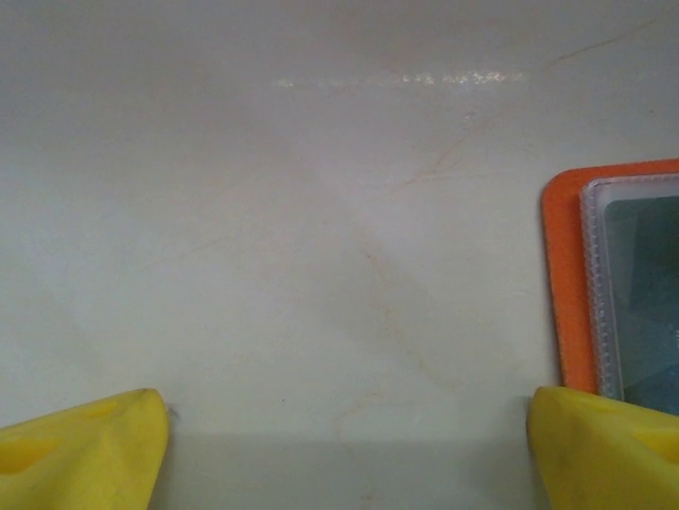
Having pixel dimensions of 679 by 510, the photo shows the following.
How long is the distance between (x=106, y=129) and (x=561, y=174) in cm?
11.2

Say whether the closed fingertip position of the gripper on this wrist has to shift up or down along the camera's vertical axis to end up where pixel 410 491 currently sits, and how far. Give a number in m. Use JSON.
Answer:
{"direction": "down", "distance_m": 0.019}

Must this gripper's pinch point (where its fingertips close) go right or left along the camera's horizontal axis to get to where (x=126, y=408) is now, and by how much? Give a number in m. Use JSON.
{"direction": "left", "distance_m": 0.043}

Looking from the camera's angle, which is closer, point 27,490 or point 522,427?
point 27,490

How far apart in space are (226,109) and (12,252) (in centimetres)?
6.5

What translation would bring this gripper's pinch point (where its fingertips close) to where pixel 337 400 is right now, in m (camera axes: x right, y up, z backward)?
(-0.002, 0.001, -0.003)

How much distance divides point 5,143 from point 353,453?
11.7 cm

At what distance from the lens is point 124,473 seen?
7.9 cm

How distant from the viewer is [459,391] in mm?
96

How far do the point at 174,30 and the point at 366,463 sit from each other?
0.383 ft

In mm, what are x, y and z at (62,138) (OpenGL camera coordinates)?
(-71, 30, -106)

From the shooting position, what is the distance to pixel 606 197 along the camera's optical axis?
9.6 cm

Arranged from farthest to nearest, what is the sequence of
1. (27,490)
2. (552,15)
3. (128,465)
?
(552,15), (128,465), (27,490)

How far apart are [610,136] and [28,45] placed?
14.9 centimetres

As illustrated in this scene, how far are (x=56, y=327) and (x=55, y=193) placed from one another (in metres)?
0.034

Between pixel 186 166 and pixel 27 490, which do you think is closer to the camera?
pixel 27 490

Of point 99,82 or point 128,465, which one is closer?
point 128,465

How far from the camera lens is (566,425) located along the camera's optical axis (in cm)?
7.9

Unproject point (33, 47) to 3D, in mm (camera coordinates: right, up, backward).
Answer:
(-80, 54, -108)

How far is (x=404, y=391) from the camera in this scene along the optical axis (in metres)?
0.096

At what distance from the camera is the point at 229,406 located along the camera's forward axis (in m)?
0.098

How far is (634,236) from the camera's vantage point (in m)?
0.093

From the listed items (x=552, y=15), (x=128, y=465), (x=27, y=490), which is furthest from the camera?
(x=552, y=15)

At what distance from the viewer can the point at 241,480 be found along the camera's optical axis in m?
0.097

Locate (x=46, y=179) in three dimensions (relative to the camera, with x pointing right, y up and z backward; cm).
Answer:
(-7.5, 1.9, -10.5)

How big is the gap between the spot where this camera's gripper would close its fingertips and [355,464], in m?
0.014

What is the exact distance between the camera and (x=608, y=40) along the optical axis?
10.0cm
